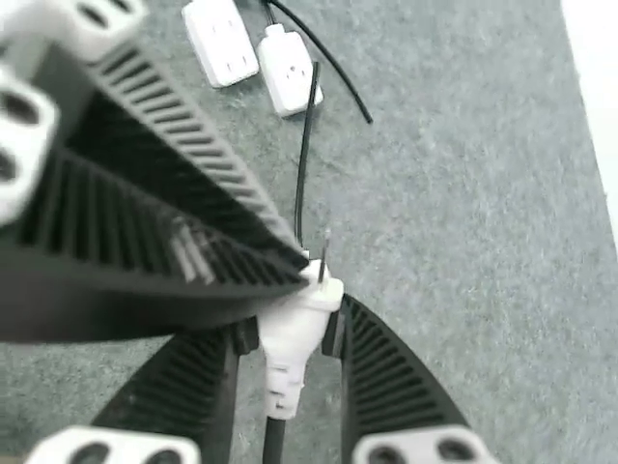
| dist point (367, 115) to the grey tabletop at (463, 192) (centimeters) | 10.8 |
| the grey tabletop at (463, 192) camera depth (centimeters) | 37.2 |
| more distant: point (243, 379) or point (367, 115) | point (367, 115) |
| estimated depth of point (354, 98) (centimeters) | 33.9 |
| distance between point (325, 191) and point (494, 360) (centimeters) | 20.0 |
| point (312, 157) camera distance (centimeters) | 32.4 |
